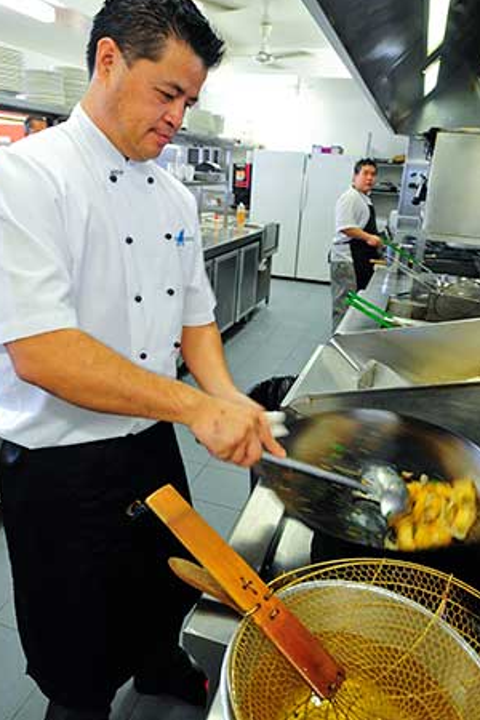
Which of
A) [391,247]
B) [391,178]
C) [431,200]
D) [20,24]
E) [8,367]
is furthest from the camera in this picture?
[391,178]

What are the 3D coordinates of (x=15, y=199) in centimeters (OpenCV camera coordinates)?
(-37, -27, 84)

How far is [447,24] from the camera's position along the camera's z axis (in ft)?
7.20

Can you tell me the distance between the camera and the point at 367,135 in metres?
8.22

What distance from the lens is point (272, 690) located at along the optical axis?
550mm

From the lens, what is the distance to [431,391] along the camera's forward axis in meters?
1.05

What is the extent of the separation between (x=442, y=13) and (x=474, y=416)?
5.87 ft

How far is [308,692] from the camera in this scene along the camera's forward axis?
576mm

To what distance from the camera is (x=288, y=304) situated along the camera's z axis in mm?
6221

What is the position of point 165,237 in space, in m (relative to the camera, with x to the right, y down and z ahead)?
(-0.17, -0.28, 1.13)

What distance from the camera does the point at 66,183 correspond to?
92cm

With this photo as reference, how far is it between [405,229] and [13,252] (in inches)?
224

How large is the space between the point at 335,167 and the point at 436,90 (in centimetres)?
280

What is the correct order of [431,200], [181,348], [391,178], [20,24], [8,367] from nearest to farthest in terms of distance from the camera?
[8,367], [181,348], [431,200], [20,24], [391,178]

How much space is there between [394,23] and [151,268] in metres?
1.29

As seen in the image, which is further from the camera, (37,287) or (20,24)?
(20,24)

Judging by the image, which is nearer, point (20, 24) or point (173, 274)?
point (173, 274)

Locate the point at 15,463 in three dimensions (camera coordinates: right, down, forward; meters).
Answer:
(-0.46, 0.21, 1.05)

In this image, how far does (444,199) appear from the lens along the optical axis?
246 cm

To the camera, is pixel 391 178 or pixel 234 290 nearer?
pixel 234 290

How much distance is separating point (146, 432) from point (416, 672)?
0.74 meters

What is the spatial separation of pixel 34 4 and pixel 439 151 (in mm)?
4606

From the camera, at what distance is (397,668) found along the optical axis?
1.95 feet
